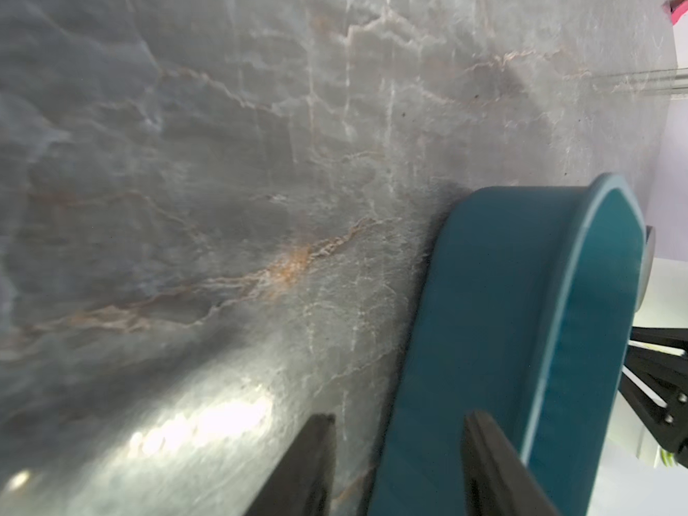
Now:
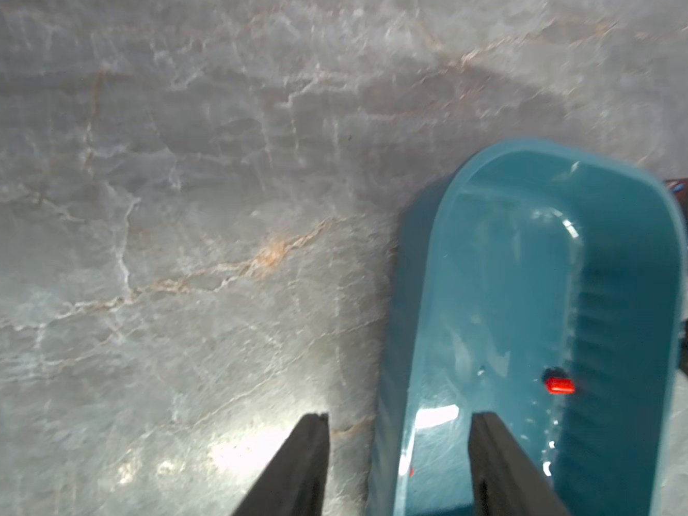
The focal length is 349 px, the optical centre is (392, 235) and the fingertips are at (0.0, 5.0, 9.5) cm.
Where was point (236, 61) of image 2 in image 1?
out of view
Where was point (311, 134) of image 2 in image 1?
[365, 95]
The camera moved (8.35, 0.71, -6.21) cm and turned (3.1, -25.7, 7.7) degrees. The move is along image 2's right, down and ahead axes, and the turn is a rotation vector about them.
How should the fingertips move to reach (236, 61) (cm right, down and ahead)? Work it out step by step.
In image 1: out of view, so can't triangulate
Depth by eye ≈ 16.9 cm
Right of the camera ≈ -7.6 cm
Down from the camera ≈ -7.9 cm
From the fingertips = (right, down, depth) - fingertips = (-7.6, -7.9, 16.9) - (0.0, 5.0, 9.5) = (-7.6, -12.9, 7.4) cm
Would closing now pinch that exact spot? no
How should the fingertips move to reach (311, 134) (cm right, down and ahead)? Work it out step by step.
In image 1: (365, 95)
Lens distortion: small
Corrected for the turn = (365, 95) rotated by (-3.1, 25.7, -7.7) degrees = (507, 104)
Shift in x = 507 - 311 = 196 px
Pixels from centre = 507 - 392 = 115 px
Depth = (focal length × move right - pixels from centre × move ahead) / shift = (349 × 8.35 - 115 × (-6.21)) / 196 = (2914.15 - (-714.15)) / 196 = 3628.3 / 196 = 18.5 cm
Right of the camera ≈ -4.3 cm
Down from the camera ≈ -5.0 cm
From the fingertips = (right, down, depth) - fingertips = (-4.3, -5.0, 18.5) - (0.0, 5.0, 9.5) = (-4.3, -10.0, 9.0) cm
Would closing now pinch that exact spot? no
